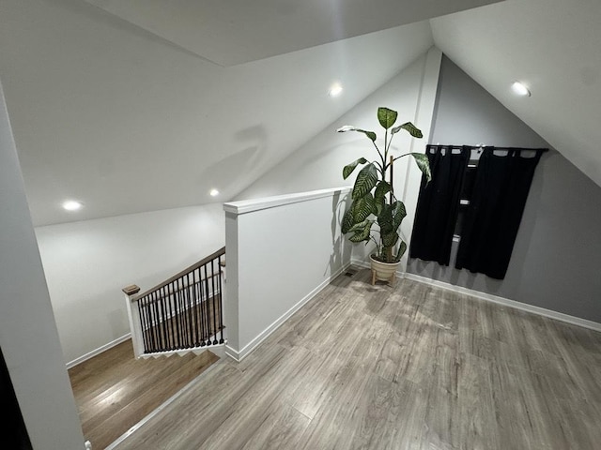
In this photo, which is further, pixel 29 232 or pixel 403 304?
pixel 403 304

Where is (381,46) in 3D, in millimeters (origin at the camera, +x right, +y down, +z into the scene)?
(800, -1762, 2369)

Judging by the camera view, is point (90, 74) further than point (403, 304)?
No

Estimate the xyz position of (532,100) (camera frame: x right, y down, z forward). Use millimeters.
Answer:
(1899, -1017, 1965)

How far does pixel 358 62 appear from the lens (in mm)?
2447

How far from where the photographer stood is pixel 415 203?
3.18 metres

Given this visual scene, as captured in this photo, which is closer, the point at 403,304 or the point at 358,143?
the point at 403,304

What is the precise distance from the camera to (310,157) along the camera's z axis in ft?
13.0

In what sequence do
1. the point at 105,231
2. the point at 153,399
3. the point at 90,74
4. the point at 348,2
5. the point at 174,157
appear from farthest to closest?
the point at 105,231, the point at 174,157, the point at 153,399, the point at 90,74, the point at 348,2

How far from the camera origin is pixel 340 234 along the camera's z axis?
3164 mm

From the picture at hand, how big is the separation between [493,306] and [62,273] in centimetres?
536

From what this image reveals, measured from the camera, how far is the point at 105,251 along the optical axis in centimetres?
345

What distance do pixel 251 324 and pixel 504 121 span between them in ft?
11.1

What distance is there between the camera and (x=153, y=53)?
146 cm

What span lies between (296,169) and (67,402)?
148 inches

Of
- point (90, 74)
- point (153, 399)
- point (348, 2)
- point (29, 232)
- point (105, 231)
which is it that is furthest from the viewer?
point (105, 231)

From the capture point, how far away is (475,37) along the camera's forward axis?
1.86 m

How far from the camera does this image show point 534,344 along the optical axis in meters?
2.24

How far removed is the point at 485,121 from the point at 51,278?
5.55 meters

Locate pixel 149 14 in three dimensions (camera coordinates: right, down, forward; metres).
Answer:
(-0.64, -0.90, 1.03)

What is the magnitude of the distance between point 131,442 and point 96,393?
6.12 ft

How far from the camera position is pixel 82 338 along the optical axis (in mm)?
3320

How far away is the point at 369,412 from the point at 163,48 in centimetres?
260
